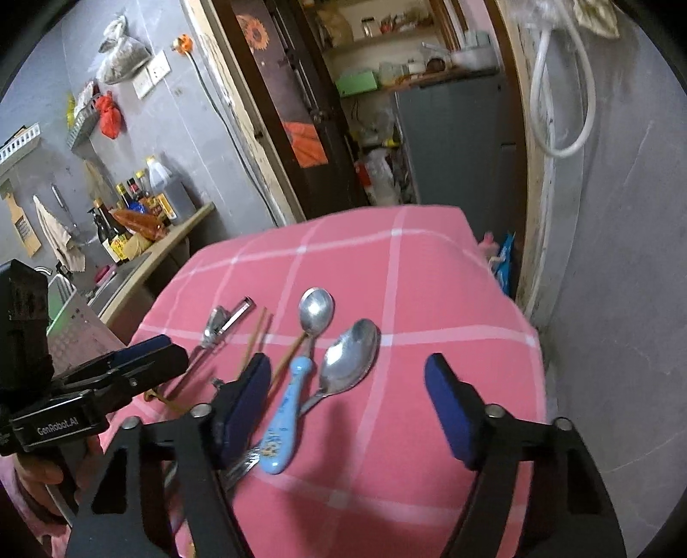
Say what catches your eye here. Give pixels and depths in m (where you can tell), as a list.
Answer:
- white perforated basket (73, 317)
- steel spoon (352, 356): 0.163 m
- chopsticks (253, 343): 0.218 m
- blue-handled spoon (284, 416): 0.146 m

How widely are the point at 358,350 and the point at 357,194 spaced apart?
144.6 centimetres

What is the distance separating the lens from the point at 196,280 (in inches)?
13.15

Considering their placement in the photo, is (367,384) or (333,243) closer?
(367,384)

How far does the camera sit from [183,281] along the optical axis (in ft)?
1.163

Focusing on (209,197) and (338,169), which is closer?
(209,197)

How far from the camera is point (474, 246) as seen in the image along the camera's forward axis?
0.755 ft

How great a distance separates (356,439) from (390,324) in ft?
0.267

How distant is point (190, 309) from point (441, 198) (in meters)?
0.948

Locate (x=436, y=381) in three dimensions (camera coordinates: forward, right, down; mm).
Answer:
(98, 37, 38)

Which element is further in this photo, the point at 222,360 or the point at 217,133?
the point at 217,133

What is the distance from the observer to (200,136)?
576mm

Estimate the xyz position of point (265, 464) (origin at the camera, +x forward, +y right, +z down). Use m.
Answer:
(0.123, -0.046, 0.101)

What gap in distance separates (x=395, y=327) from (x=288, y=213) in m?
0.648

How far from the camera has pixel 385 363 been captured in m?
0.161

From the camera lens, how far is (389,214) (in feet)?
0.893

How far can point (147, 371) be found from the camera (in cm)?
11.0

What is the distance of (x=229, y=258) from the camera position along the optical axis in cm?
32.7
